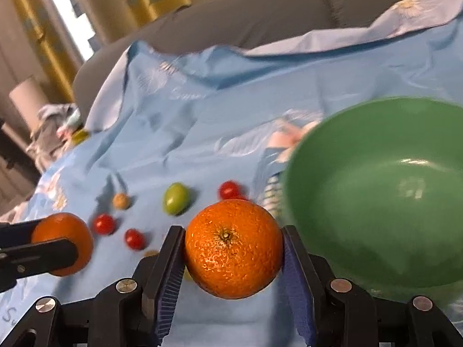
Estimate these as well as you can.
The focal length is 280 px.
Planning a pinch grasp on the smaller orange at pixel (233, 241): how wide is it? In mm, please.
About 39 millimetres
please estimate depth for the smaller orange at pixel (233, 241)
In mm, please.
About 100 millimetres
